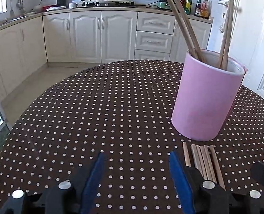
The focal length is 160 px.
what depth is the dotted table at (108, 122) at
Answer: 246 millimetres
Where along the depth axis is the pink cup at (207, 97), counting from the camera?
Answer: 177 millimetres
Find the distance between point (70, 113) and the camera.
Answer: 256 millimetres
